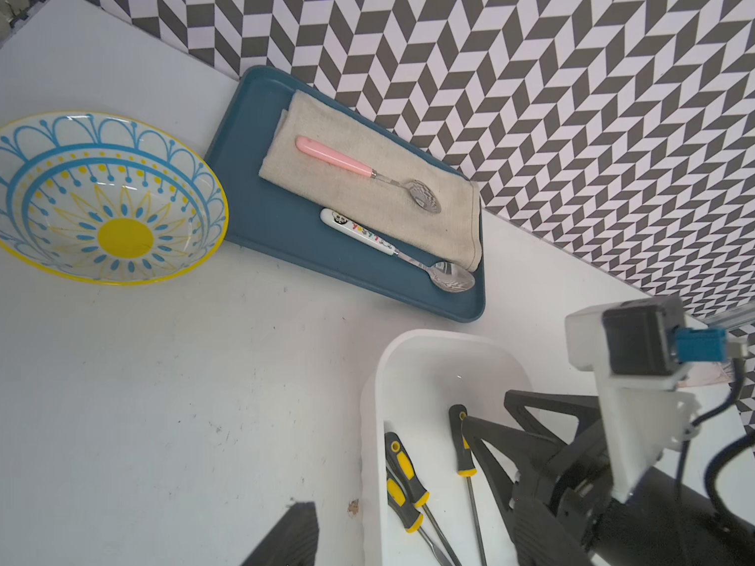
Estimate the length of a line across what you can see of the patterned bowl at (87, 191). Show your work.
Real span ≈ 11.2 cm
Edge pixels: (91, 281), (100, 113)
Apparent span = √((100 − 91)² + (281 − 113)²) = 168 px
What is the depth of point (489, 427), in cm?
23.9
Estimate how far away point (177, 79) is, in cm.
34.5
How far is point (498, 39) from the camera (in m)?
0.347
